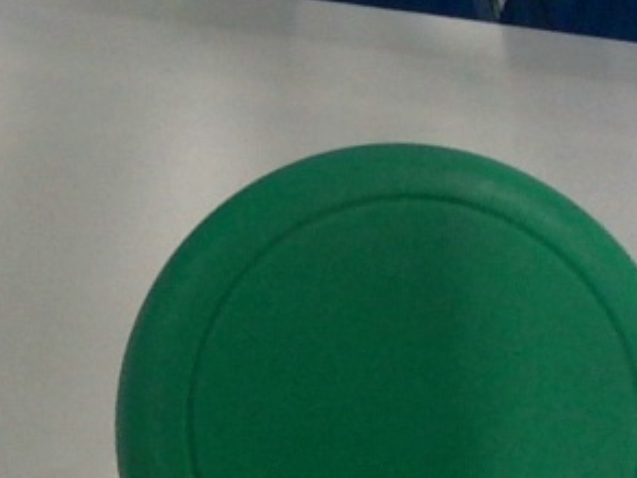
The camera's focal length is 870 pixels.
* **nearer item, the point at (27, 166) vs the point at (288, 383):** the point at (288, 383)
* **nearer item, the point at (461, 179) vs the point at (29, 59):** the point at (461, 179)
* **nearer item, the point at (533, 105) vs the point at (366, 296):** the point at (366, 296)
* **the point at (494, 151) distance from lens:** 41.2 centimetres
* **the point at (461, 179) to the point at (366, 296) straight line:** 1.1 centimetres
